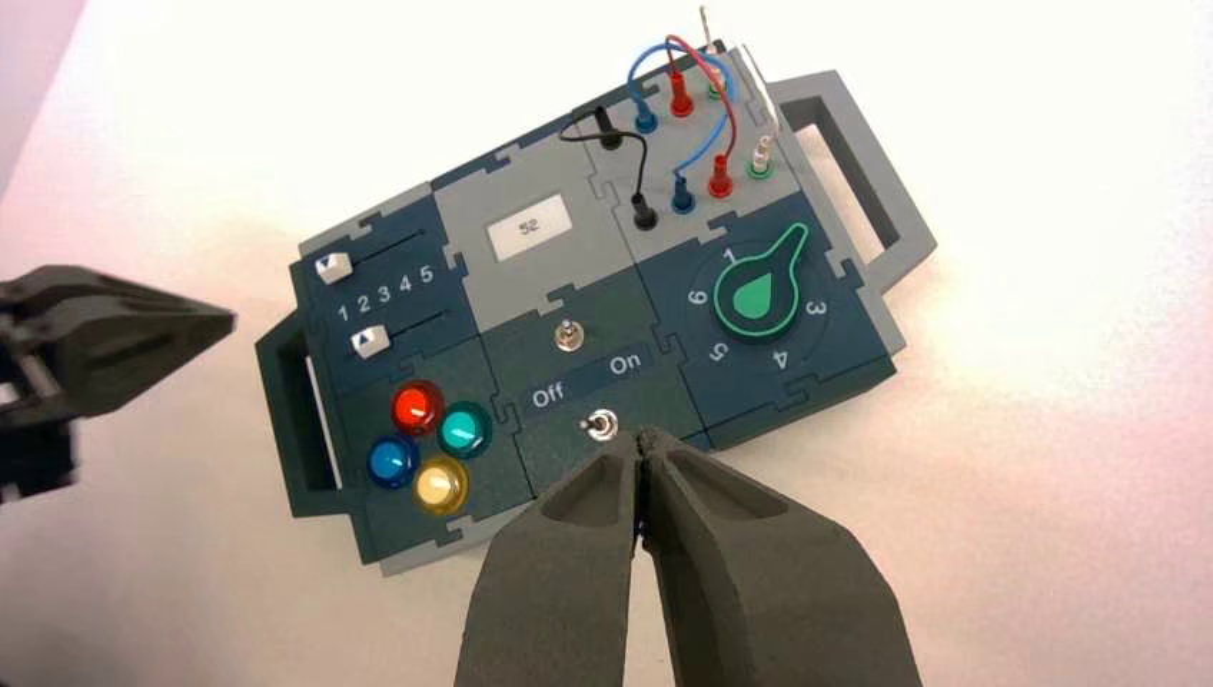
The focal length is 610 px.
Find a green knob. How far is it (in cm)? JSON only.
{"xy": [755, 294], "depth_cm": 30.4}
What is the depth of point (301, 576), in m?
0.452
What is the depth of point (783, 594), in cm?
7.2
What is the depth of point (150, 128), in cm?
57.2
